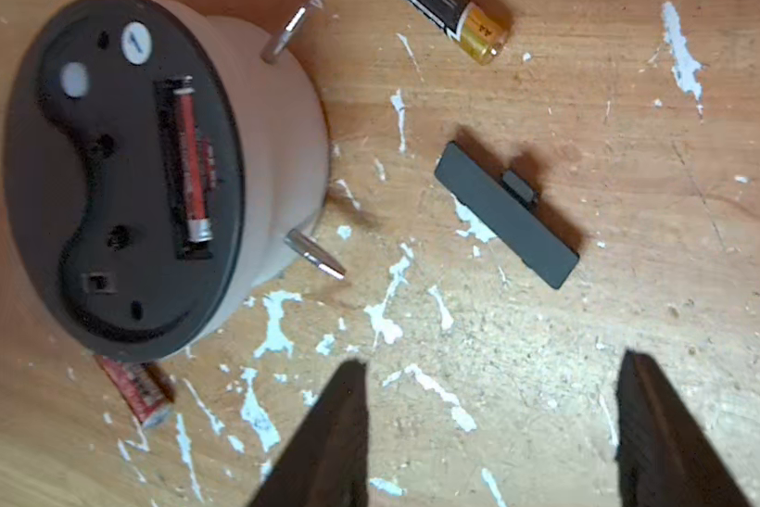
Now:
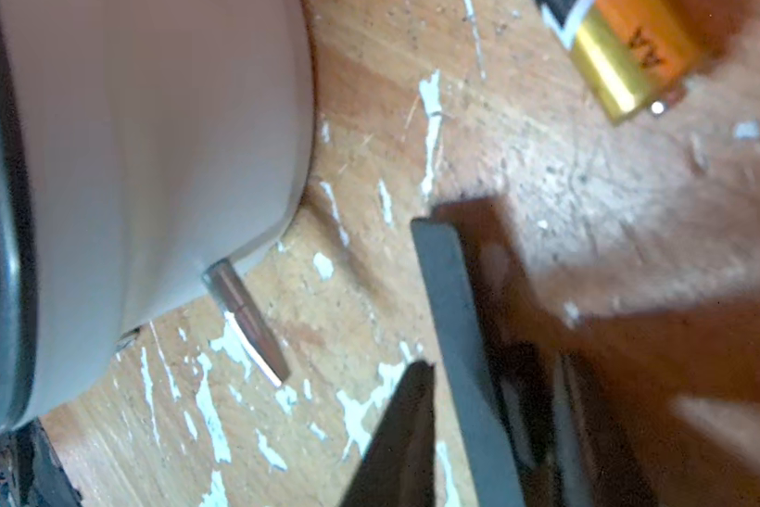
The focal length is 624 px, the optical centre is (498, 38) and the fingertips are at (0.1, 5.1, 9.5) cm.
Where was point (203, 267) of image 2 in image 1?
[285, 236]
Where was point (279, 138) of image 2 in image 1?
[317, 157]
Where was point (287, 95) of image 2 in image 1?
[318, 132]
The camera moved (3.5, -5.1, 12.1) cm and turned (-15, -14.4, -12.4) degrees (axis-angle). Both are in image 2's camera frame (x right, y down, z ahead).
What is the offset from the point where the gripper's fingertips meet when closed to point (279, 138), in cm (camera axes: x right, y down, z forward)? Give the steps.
Same point in image 1: (317, 157)
Lens distortion: small
Without the rotation = (317, 157) rotated by (15, 14.4, 12.4) degrees = (476, -32)
Shift in x = 476 - 279 = 197 px
Pixels from centre = 476 - 498 = -22 px
Depth = (focal length * move right - pixels from centre * move ahead) / shift = (624 * 3.5 - (-22) * 12.1) / 197 = (2184 - (-266.2)) / 197 = 2450.2 / 197 = 12.4 cm
Right of the camera = (x - centre x) * depth / focal length = (279 - 498) * 12.4 / 624 = -4.4 cm
Down from the camera = (y - centre y) * depth / focal length = (138 - 38) * 12.4 / 624 = 2.0 cm
From the fingertips = (right, down, depth) - fingertips = (-4.4, 2.0, 12.4) - (0.1, 5.1, 9.5) = (-4.5, -3.1, 2.9) cm
If I closed now, would that point be between the fingertips? no
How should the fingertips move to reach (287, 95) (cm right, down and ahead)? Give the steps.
Same point in image 1: (318, 132)
Lens distortion: small
Without the rotation = (318, 132) rotated by (15, 14.4, 12.4) degrees = (481, -55)
Shift in x = 481 - 287 = 194 px
Pixels from centre = 481 - 498 = -17 px
Depth = (focal length * move right - pixels from centre * move ahead) / shift = (624 * 3.5 - (-17) * 12.1) / 194 = (2184 - (-205.7)) / 194 = 2389.7 / 194 = 12.3 cm
Right of the camera = (x - centre x) * depth / focal length = (287 - 498) * 12.3 / 624 = -4.2 cm
Down from the camera = (y - centre y) * depth / focal length = (95 - 38) * 12.3 / 624 = 1.1 cm
From the fingertips = (right, down, depth) - fingertips = (-4.2, 1.1, 12.3) - (0.1, 5.1, 9.5) = (-4.3, -4.0, 2.8) cm
If I closed now, would that point be between the fingertips? no
